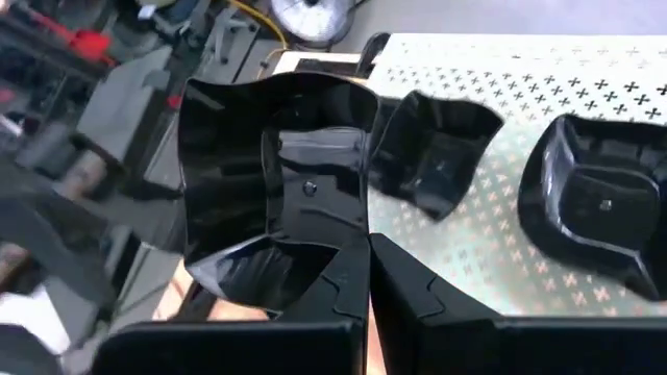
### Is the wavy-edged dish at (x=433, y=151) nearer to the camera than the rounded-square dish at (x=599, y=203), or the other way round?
The rounded-square dish.

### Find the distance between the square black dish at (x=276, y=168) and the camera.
Approx. 13.8 cm.

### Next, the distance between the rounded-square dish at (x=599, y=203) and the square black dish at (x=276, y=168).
Approx. 18.8 cm.

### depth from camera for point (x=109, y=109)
Approx. 101.1 cm.

